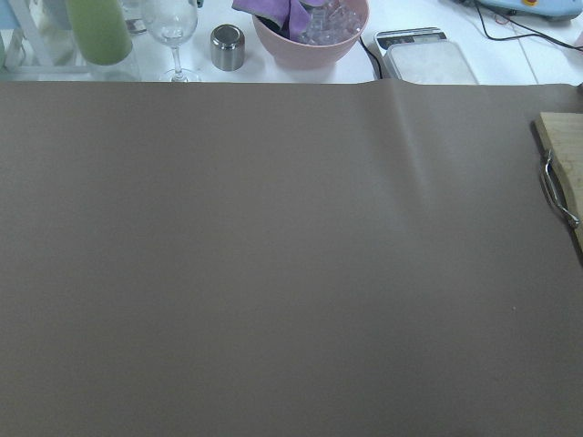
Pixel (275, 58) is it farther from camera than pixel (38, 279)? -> yes
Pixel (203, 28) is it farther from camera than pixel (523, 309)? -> yes
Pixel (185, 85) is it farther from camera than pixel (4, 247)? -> yes
